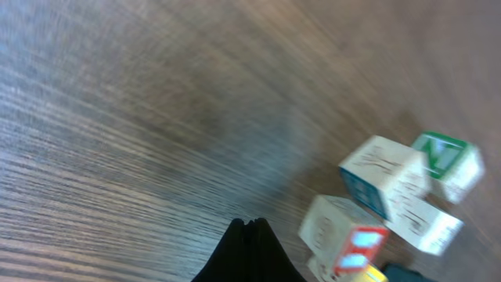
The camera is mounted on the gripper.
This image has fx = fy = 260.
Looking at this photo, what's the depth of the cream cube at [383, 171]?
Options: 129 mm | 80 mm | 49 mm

129 mm

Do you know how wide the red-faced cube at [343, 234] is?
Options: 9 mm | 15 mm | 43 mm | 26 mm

43 mm

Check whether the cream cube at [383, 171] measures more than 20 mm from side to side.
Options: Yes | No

Yes

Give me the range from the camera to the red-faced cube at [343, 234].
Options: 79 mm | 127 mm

127 mm

